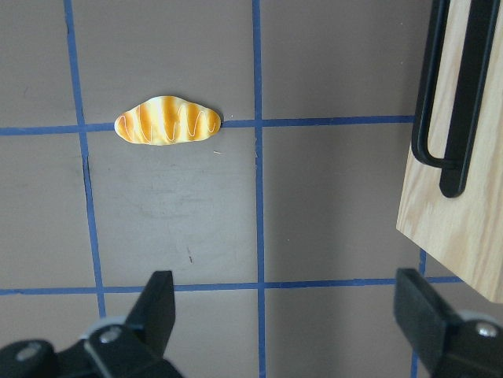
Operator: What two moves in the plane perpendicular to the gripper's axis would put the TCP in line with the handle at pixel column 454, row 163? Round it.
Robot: right by 14 cm / up by 3 cm
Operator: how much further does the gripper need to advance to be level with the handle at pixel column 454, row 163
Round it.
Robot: 14 cm
